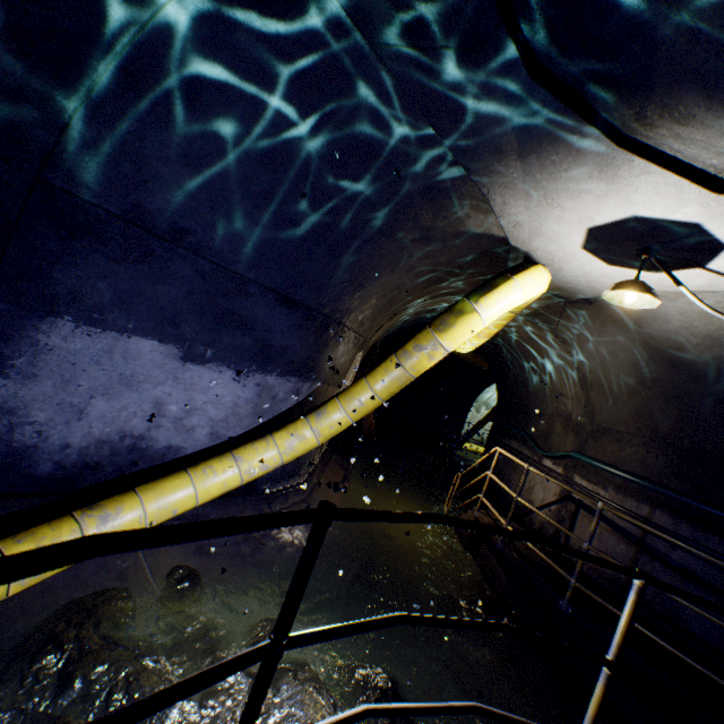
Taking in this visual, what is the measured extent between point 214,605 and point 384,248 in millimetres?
4171

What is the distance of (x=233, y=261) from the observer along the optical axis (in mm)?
3756

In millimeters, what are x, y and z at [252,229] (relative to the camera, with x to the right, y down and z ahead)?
(-1106, -1346, 3666)

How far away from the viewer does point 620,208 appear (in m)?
3.01

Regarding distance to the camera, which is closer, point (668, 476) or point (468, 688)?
point (468, 688)

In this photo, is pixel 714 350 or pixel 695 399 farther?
pixel 695 399

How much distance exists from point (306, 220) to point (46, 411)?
115 inches

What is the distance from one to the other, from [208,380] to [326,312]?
5.40 feet

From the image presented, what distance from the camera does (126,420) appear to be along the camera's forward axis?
3557 mm

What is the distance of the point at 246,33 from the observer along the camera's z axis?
244cm

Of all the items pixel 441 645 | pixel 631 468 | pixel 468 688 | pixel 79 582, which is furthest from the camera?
pixel 631 468

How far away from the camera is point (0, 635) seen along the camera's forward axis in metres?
2.49

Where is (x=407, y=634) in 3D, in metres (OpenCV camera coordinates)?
(0.54, 3.21, 4.27)

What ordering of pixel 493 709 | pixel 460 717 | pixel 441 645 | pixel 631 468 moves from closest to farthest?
pixel 493 709
pixel 460 717
pixel 441 645
pixel 631 468

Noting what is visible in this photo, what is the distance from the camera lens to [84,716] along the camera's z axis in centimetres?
219

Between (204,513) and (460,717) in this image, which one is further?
(204,513)

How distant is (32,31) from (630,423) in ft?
24.8

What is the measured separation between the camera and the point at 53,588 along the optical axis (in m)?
2.90

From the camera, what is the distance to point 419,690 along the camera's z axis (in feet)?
11.6

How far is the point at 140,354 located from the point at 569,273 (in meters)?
4.91

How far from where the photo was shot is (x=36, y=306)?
288 cm

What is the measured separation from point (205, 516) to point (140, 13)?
4.47 metres

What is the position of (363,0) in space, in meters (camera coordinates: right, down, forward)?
(0.01, -2.08, 2.09)
